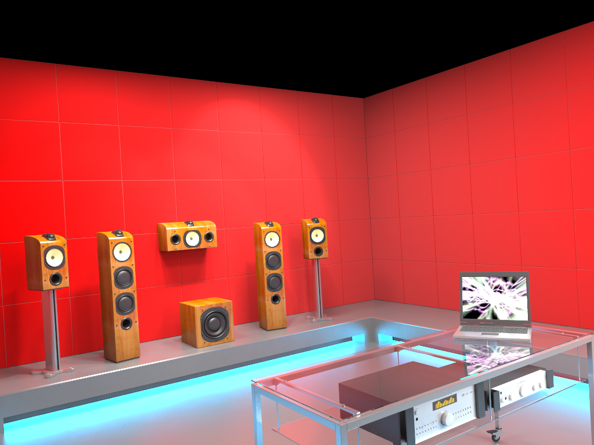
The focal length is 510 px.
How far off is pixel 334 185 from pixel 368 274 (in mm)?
1194

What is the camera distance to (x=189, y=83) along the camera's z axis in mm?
5075

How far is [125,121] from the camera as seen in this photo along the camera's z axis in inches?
185

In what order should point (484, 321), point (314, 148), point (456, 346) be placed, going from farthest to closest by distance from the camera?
point (314, 148), point (484, 321), point (456, 346)

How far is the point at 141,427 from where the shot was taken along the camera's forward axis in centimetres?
337

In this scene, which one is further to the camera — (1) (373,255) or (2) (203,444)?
(1) (373,255)

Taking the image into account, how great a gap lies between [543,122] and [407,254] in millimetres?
2073

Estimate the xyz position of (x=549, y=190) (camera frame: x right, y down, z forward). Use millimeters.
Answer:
(2201, -280, 4481)

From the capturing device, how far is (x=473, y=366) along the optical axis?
2.01 meters

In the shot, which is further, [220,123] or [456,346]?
[220,123]

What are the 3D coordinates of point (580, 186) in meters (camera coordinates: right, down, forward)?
(2.35, -0.30, 4.26)

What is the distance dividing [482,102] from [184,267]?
10.8ft

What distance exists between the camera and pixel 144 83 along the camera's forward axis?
15.8ft

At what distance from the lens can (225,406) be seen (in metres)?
3.67

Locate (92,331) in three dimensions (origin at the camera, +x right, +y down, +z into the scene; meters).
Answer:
(-1.79, 0.95, 4.50)

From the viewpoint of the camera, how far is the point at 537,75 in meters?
4.52

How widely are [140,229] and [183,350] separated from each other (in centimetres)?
121

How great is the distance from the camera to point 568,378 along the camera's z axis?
2.43 metres

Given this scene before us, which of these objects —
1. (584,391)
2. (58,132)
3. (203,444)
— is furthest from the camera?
(58,132)

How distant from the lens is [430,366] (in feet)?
6.72

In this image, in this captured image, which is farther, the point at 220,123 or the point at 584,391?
the point at 220,123

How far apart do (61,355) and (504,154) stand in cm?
434

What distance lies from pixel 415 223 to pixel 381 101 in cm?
153
